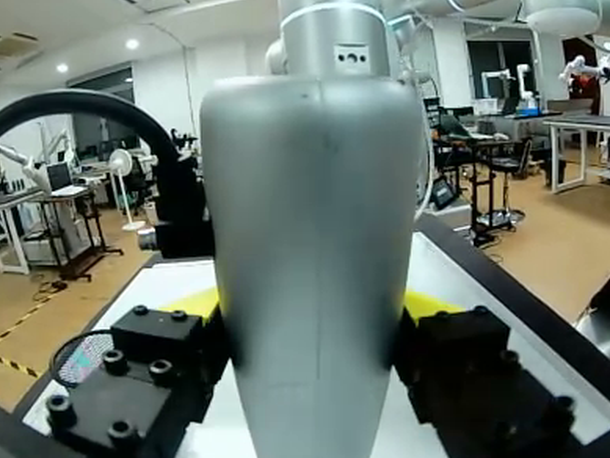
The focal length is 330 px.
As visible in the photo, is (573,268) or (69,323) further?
(69,323)

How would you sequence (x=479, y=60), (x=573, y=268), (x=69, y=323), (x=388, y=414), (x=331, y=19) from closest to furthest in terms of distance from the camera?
(x=331, y=19) → (x=388, y=414) → (x=573, y=268) → (x=69, y=323) → (x=479, y=60)

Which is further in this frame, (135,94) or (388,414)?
(135,94)

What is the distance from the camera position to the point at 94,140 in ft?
16.521

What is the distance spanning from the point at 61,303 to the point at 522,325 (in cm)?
270.3

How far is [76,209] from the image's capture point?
3090 millimetres

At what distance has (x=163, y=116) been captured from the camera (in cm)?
498.5

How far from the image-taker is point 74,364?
13.58 inches

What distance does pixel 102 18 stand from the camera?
9.100 feet

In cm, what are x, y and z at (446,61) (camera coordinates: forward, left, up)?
(464.5, -237.5, 270.6)

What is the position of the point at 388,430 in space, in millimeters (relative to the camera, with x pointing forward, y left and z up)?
(249, -70, -183)

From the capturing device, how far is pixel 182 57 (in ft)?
15.378

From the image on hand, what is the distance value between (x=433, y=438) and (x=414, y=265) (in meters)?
0.340

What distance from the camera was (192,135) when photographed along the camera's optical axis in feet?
15.734

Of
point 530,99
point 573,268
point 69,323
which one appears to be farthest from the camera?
point 530,99

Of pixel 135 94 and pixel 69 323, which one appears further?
pixel 135 94

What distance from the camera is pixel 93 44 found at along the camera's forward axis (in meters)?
3.432

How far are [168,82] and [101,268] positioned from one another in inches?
142.52

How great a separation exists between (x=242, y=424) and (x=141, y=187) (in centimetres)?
467.0

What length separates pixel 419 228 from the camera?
69.7 centimetres

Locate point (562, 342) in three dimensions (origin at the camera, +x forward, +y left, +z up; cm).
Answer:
(27.7, -28.5, -14.6)

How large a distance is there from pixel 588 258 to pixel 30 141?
248.06 inches

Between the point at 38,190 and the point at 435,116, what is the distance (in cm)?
369.8
